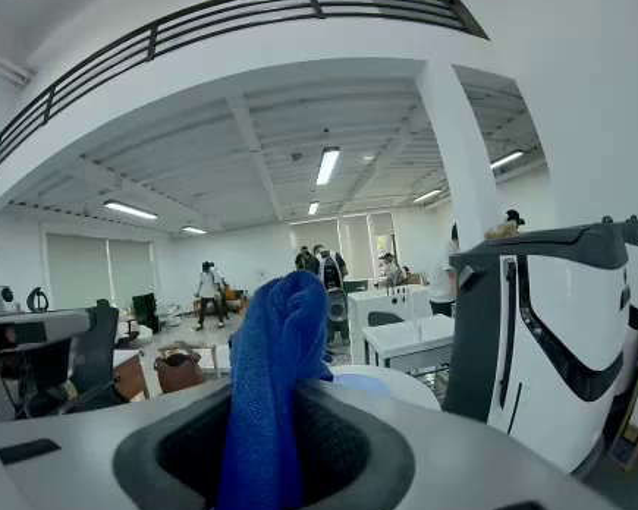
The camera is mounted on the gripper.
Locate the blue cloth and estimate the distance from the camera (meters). (264, 411), 0.07 m
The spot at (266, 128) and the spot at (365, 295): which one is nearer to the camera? Closer: the spot at (266, 128)
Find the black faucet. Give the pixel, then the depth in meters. I don't see a black faucet.
